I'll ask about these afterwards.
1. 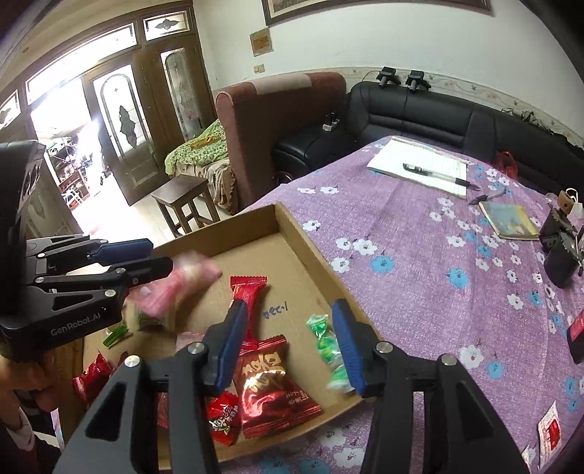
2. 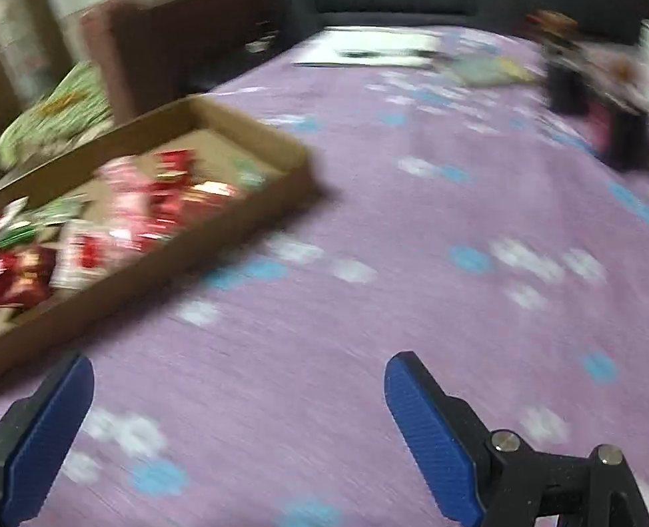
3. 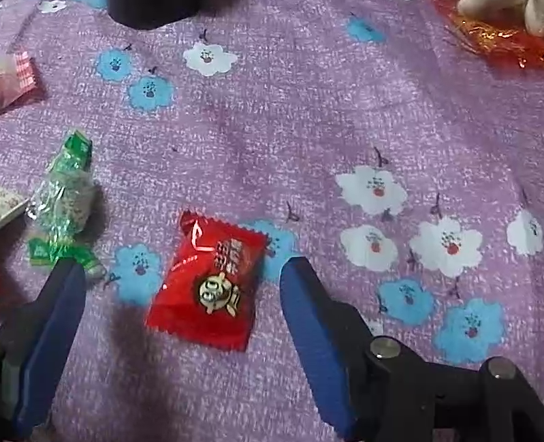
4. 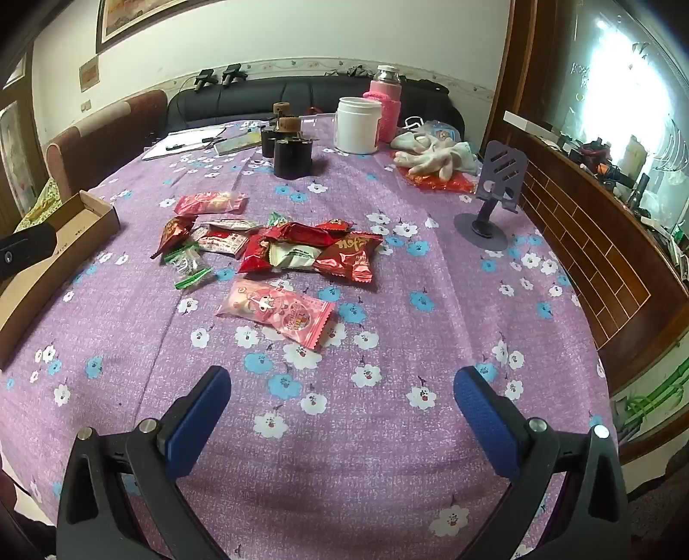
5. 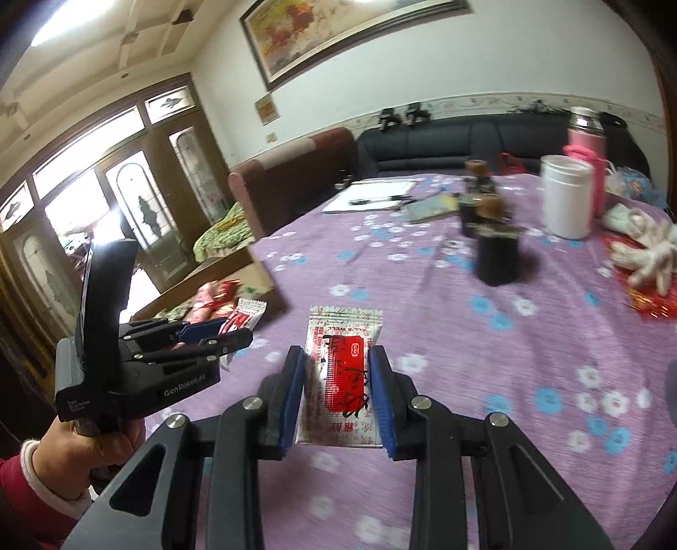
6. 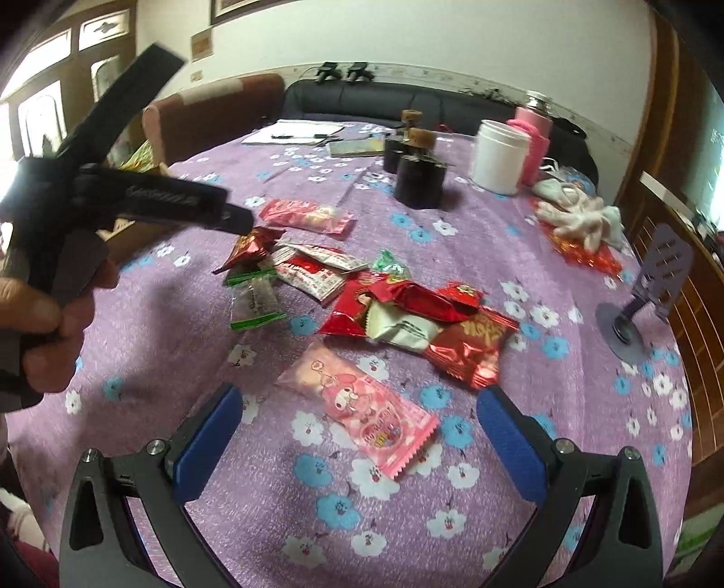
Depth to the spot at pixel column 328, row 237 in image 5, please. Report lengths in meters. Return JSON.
{"value_m": 0.499}
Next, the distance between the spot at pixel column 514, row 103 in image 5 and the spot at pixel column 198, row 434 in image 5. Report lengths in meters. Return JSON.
{"value_m": 1.720}
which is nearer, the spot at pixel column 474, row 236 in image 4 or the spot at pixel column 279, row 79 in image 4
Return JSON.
{"value": "spot at pixel column 474, row 236 in image 4"}
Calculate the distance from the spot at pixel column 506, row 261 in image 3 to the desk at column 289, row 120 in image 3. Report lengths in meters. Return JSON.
{"value_m": 0.108}
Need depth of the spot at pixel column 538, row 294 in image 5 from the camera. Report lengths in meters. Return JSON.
{"value_m": 0.217}
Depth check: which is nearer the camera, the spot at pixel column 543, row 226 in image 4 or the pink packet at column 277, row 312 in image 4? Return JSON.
{"value": "pink packet at column 277, row 312 in image 4"}
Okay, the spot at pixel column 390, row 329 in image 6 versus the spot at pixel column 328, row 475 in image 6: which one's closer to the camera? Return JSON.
{"value": "spot at pixel column 328, row 475 in image 6"}
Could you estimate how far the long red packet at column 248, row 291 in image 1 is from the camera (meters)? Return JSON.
{"value_m": 0.188}
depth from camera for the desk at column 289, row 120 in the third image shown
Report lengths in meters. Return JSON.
{"value_m": 0.178}
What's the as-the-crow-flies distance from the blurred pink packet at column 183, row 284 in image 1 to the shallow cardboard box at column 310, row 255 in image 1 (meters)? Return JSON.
{"value_m": 0.123}
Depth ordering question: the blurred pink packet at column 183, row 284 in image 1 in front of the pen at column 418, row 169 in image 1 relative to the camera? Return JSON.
{"value": true}
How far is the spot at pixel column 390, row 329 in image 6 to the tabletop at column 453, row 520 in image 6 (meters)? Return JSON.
{"value_m": 0.124}
